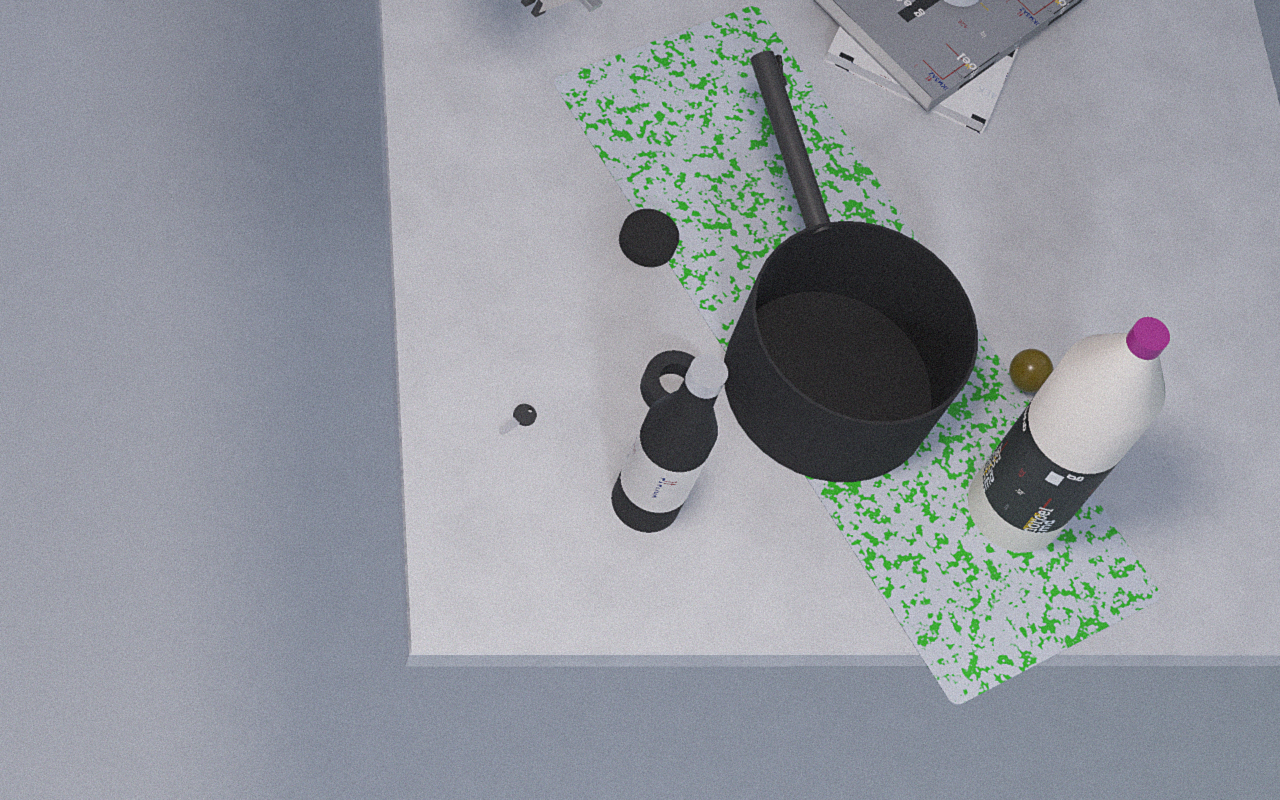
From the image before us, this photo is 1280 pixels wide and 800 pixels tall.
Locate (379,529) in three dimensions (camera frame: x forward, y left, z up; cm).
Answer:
(303.9, 32.0, -15.9)

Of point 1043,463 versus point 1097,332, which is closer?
point 1043,463

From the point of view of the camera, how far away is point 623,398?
7.064ft

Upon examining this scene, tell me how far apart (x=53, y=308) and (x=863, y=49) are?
1205 mm

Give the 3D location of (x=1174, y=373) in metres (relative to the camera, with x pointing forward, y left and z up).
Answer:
(2.291, -0.495, 0.025)

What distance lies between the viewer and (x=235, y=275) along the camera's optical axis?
3165mm

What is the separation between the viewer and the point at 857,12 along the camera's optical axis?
2366 millimetres

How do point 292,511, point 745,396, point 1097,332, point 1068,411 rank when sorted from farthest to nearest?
point 292,511, point 1097,332, point 745,396, point 1068,411

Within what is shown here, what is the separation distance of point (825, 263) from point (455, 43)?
407 mm

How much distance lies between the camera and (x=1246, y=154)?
2435 mm

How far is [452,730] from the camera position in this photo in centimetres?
293.6

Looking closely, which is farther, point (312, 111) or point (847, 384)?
point (312, 111)

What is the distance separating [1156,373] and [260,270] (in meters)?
1.527

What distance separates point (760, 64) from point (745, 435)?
12.87 inches

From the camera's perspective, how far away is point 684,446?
6.457 ft

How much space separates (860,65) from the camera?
2.364m

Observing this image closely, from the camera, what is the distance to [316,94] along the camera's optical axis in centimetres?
332.3
